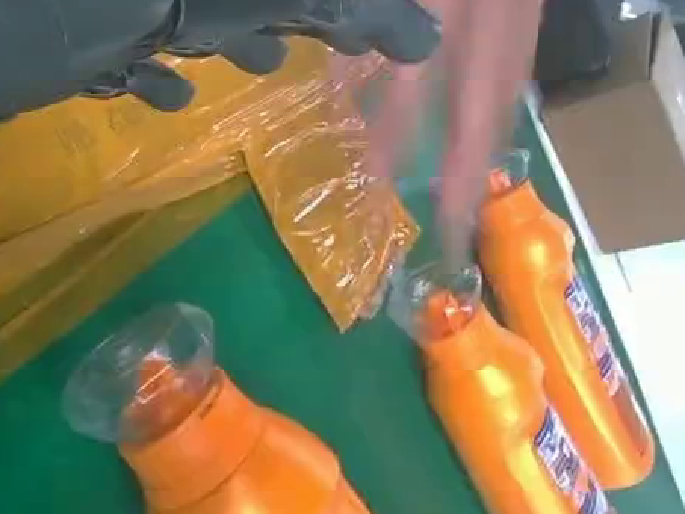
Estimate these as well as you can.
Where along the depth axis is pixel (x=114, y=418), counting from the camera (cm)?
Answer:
Around 22.3 centimeters
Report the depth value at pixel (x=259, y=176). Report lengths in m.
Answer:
Around 0.359 meters
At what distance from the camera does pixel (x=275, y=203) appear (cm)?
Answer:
Around 36.6 centimeters
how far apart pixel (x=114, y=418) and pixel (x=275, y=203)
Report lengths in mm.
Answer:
Around 173 millimeters
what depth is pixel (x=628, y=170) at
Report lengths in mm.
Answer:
Around 782 millimeters
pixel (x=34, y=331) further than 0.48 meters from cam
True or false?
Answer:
False
